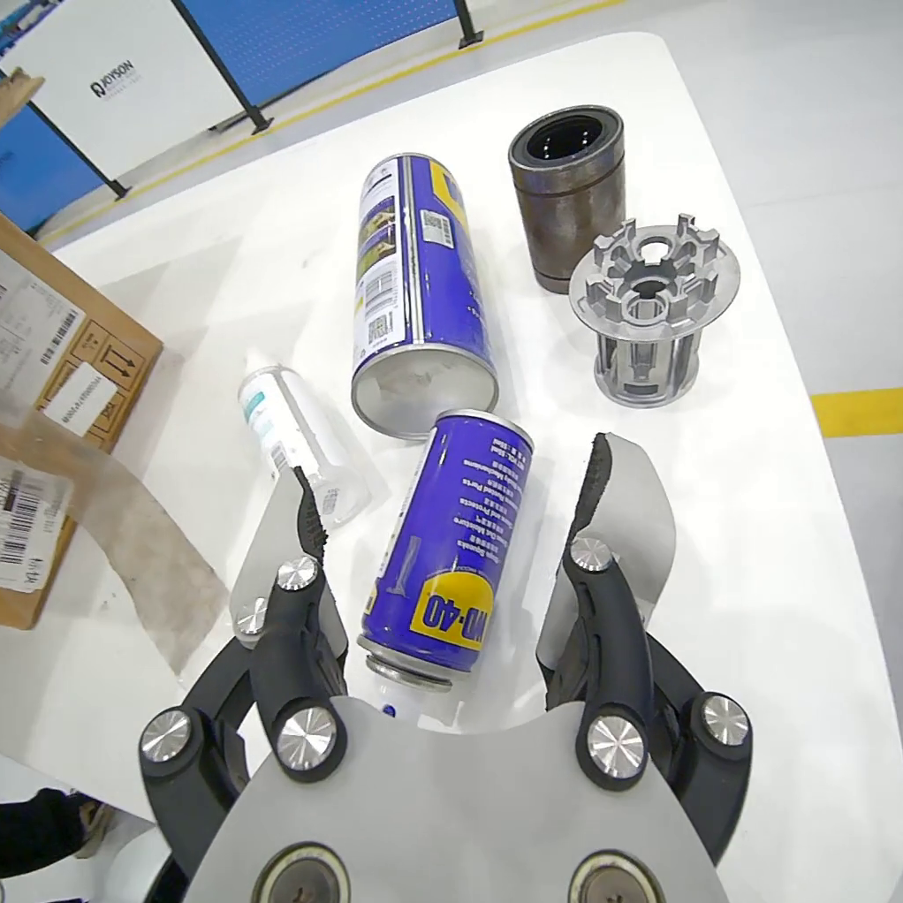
- the small spray can located at (443, 540) grasp width: 41 millimeters
- the large spray can located at (421, 292)–the small spray can located at (443, 540) distance: 105 millimeters
- the small spray can located at (443, 540) depth: 151 millimeters
- closer: the large spray can located at (421, 292) or the table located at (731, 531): The table
- the small spray can located at (443, 540) real-world length: 101 millimeters
